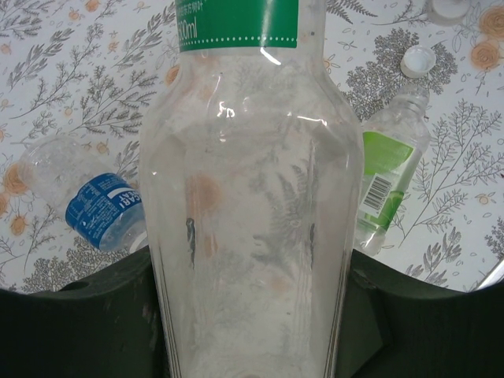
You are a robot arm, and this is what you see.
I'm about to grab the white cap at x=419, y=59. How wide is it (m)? Close to 0.037 metres.
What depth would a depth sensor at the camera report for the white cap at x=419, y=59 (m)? 0.321 metres from the camera.
